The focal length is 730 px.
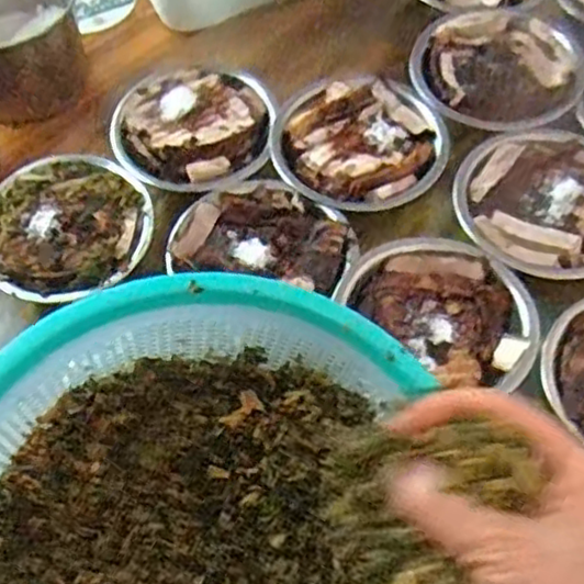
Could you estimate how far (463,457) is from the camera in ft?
0.878

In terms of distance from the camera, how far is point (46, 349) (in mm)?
356

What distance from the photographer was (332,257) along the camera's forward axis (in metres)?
0.630

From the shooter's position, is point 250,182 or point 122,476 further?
point 250,182

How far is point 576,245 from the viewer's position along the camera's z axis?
631 mm

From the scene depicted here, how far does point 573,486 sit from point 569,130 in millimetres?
518

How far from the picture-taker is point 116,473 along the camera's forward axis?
0.384m

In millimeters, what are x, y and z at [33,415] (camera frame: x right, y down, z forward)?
(-139, 66, 377)

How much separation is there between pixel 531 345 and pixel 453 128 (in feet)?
0.790

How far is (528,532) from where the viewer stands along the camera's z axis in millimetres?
258

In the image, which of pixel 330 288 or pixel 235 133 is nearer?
pixel 330 288

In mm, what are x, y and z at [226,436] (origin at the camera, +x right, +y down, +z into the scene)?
(-37, 82, 407)

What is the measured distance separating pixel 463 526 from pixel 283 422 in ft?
0.539

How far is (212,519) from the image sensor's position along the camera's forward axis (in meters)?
0.398

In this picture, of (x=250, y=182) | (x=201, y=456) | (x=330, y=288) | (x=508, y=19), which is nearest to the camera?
(x=201, y=456)

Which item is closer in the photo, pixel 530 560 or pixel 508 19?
pixel 530 560

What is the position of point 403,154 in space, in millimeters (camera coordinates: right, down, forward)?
(98, -120, 692)

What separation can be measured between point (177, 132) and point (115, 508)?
15.88 inches

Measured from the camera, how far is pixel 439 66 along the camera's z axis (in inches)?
29.95

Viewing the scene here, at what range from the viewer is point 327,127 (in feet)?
2.318

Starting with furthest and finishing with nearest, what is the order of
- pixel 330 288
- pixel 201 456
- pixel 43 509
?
pixel 330 288 → pixel 201 456 → pixel 43 509

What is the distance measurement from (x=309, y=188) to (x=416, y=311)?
157 millimetres

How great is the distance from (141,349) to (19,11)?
0.593 meters
